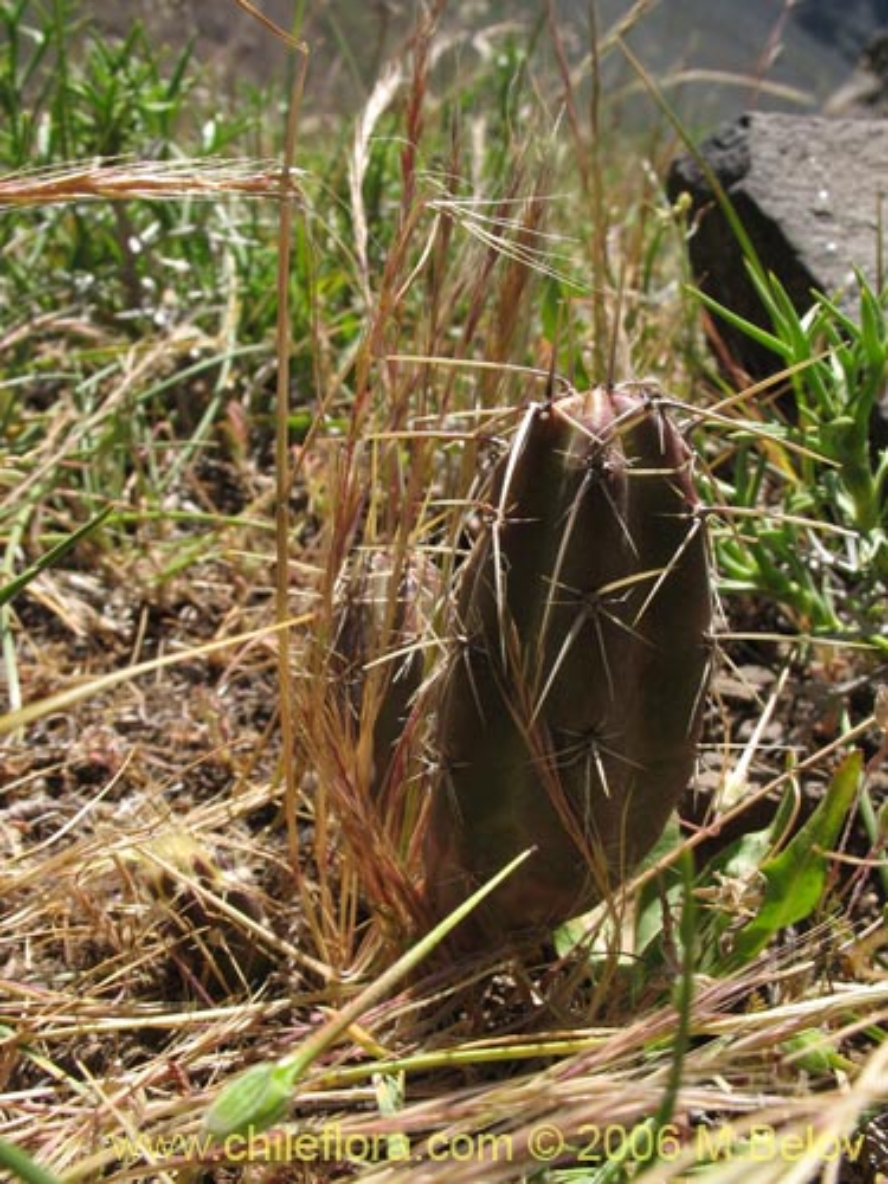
Depth of the green leaf at x=801, y=865 from the viewer? Answer in cm.

approx. 36.9 centimetres

